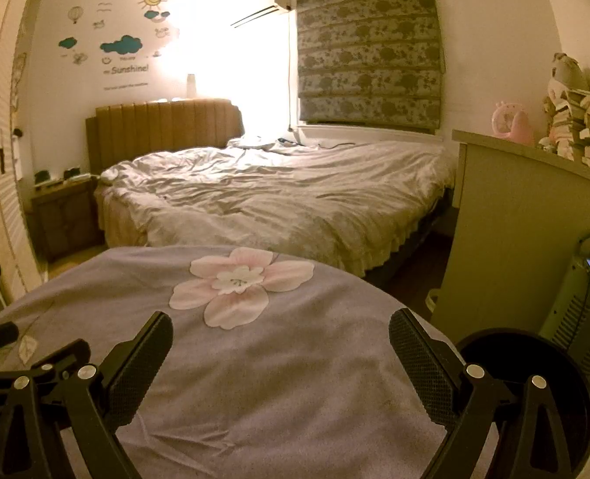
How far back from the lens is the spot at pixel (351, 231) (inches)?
It's about 29.1 in away.
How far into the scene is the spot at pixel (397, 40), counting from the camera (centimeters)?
About 142.7 cm from the camera.
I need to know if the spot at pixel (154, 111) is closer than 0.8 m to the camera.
Nope.
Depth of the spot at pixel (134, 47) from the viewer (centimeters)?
167.8 cm.
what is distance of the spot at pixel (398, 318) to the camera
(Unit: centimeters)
That's 10.1 cm.
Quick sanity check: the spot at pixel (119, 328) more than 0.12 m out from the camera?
Yep.
